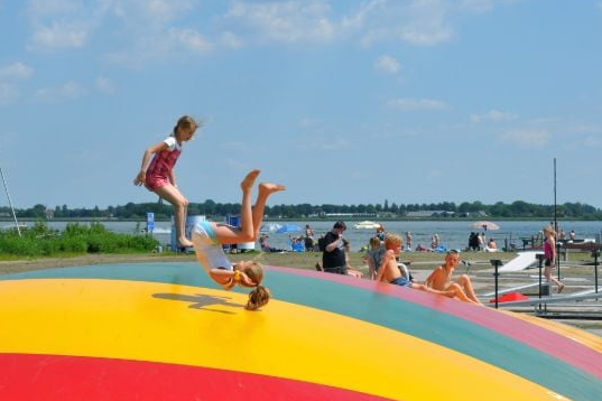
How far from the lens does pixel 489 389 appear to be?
5193 mm

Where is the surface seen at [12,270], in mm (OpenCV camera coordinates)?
(-7928, 1930, 24252)

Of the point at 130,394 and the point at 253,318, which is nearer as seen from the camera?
the point at 130,394

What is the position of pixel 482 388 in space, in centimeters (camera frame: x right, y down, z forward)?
(107, 110, 515)

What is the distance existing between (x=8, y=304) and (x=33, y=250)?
27633mm

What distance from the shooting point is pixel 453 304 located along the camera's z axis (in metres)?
7.99

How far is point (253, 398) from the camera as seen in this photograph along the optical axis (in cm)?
413

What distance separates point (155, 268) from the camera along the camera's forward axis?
716 centimetres

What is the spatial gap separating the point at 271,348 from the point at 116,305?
1.09 m

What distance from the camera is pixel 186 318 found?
507 centimetres

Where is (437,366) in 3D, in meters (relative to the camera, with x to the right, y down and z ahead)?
(0.81, 0.99, 5.21)

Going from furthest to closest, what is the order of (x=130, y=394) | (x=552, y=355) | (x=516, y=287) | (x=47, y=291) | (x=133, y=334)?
(x=516, y=287)
(x=552, y=355)
(x=47, y=291)
(x=133, y=334)
(x=130, y=394)

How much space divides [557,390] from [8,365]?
3.62 m

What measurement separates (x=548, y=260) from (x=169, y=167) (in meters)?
13.4

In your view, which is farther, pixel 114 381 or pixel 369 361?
pixel 369 361

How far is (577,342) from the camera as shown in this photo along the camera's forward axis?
28.0 feet

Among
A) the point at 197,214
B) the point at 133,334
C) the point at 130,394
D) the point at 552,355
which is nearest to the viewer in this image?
the point at 130,394

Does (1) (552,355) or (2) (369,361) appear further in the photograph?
(1) (552,355)

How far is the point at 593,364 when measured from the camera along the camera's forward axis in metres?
7.63

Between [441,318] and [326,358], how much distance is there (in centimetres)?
224

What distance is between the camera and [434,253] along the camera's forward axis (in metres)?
39.6

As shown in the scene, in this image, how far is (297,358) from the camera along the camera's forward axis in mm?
4701

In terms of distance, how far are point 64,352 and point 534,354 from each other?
3.84m
